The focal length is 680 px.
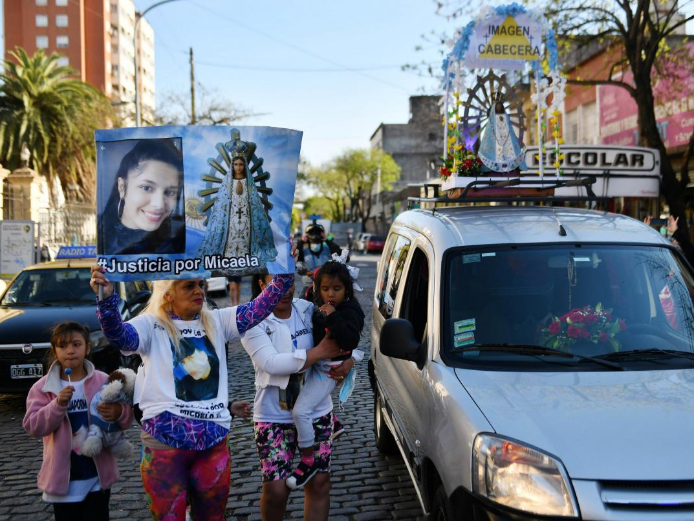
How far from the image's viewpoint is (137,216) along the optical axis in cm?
340

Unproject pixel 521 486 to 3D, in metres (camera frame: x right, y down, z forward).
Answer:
(0.67, 0.86, 2.60)

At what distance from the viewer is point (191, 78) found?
111 ft

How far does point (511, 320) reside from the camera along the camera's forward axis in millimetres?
3688

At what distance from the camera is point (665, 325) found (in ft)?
12.1

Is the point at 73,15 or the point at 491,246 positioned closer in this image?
the point at 491,246

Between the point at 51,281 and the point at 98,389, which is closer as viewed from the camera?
the point at 98,389

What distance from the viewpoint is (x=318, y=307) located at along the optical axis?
4.09m

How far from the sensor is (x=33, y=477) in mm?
5529

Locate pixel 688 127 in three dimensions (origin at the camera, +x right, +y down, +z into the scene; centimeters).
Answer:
(962, -373, 1910)

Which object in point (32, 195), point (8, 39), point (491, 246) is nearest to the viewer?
point (491, 246)

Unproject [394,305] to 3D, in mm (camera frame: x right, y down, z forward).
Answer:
(336, 317, 4854)

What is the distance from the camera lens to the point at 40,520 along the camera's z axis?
15.4ft

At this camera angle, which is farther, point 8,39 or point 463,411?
point 8,39

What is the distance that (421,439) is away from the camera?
361 centimetres

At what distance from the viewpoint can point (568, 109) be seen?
2948 centimetres

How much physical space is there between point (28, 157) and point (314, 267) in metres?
18.2

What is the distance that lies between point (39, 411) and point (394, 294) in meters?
2.47

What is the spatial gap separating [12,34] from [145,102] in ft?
57.8

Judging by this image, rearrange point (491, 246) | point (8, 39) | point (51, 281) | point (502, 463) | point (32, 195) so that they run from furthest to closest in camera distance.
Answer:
point (8, 39), point (32, 195), point (51, 281), point (491, 246), point (502, 463)

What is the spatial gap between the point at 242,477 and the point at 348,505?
1033 mm

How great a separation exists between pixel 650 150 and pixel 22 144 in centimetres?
2450

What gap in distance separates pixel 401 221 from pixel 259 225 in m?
2.32
